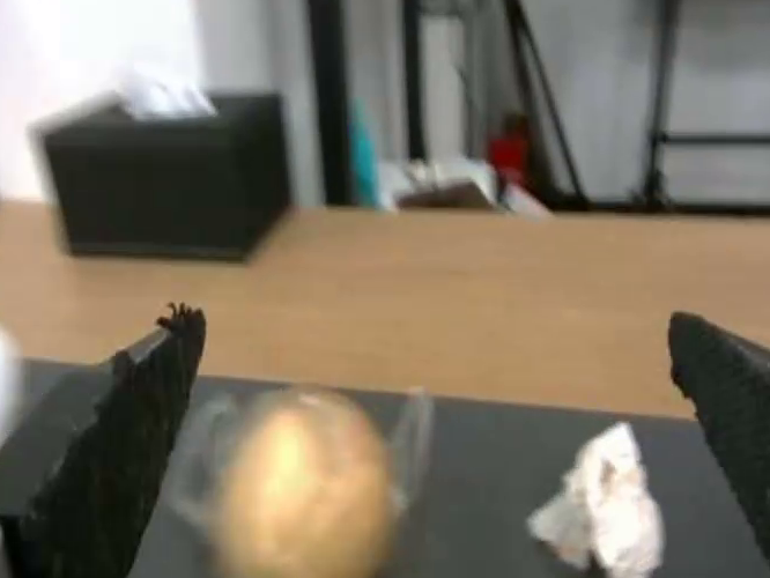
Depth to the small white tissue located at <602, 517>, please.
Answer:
229 mm
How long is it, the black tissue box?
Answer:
220 mm
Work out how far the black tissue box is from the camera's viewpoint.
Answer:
506 mm
